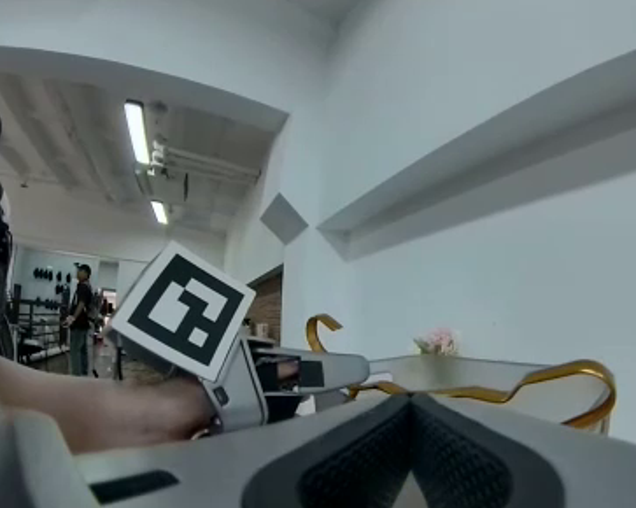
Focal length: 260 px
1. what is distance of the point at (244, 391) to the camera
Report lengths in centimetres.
14.3
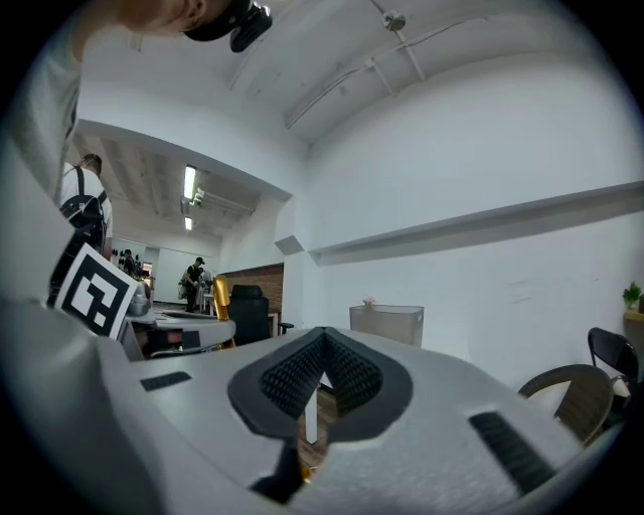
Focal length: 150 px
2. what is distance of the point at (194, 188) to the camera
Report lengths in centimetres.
244.2
